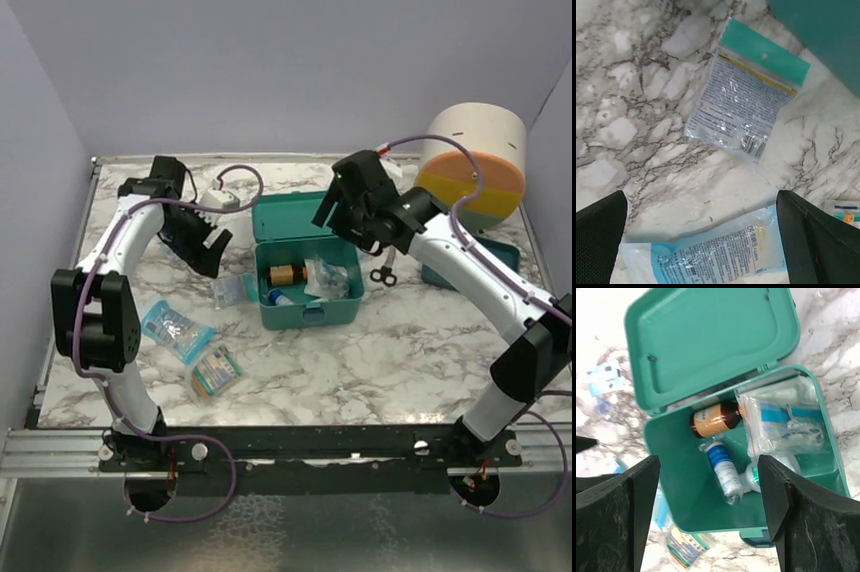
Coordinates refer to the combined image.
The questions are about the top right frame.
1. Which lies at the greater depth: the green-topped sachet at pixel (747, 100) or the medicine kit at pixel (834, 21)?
green-topped sachet
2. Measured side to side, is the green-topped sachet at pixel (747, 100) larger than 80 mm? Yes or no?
No
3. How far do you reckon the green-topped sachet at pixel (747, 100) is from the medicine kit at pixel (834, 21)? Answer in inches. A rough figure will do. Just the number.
4
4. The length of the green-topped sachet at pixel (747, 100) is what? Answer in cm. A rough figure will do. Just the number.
9
